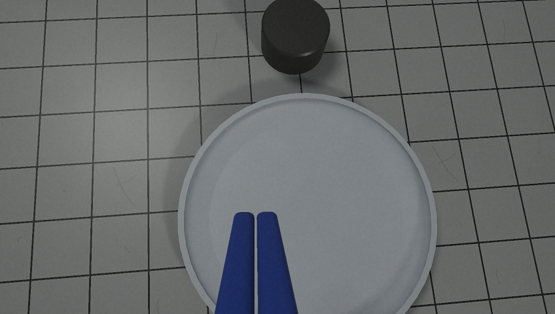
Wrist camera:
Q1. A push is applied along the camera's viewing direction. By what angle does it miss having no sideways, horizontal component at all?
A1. 14°.

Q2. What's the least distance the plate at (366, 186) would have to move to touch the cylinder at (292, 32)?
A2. 1.8 cm.

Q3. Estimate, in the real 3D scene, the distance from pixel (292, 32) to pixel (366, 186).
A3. 10.8 cm.

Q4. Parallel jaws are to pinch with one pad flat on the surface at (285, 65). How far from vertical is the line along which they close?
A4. 90°.

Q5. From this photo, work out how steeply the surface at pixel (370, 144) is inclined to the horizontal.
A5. 16°.

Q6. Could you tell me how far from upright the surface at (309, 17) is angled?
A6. 90°.

